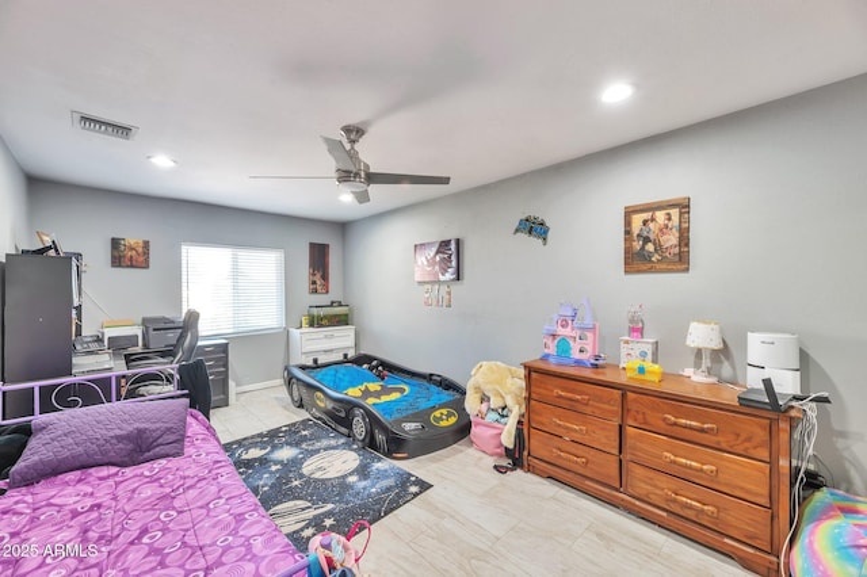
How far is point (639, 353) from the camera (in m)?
2.51
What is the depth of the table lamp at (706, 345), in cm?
220.7
